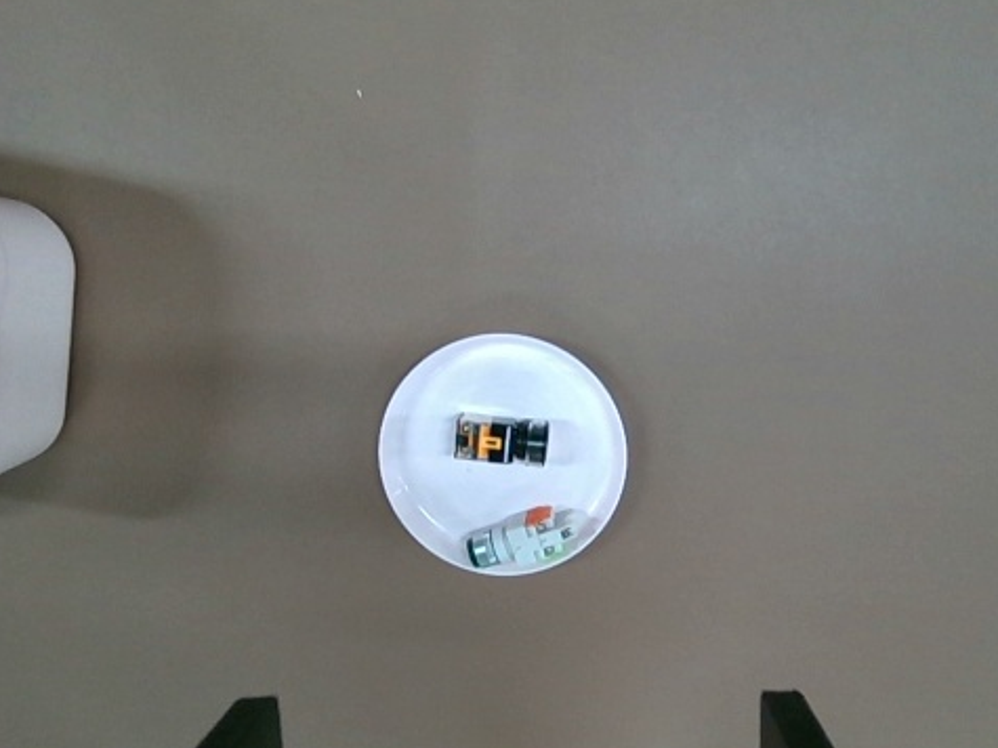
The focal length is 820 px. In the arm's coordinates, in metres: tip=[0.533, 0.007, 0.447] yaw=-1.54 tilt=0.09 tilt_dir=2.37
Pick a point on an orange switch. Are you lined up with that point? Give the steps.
Orange switch: pixel (501, 440)
Going straight down, the gripper lands at: (590, 388)
Offset right in the image ≈ -0.065 m
Offset up in the image ≈ -0.035 m
Image right, in the arm's axes = (cos(yaw), sin(yaw)) = (cos(-1.54), sin(-1.54)) = (0.031, -1.000)
Image up, in the arm's axes = (-sin(yaw), cos(yaw)) = (1.000, 0.031)
Move = offset right · image right + offset up · image up = -0.065 · (0.031, -1.000) + (-0.035) · (1.000, 0.031) = (-0.037, 0.064) m
New position = tip + move = (0.533, 0.007) + (-0.037, 0.064) = (0.496, 0.071) m
Distance to move = √((-0.037)² + 0.064²) = 0.074 m
Lined up (within 0.02 m)? 0.074 ≥ 0.02, so no
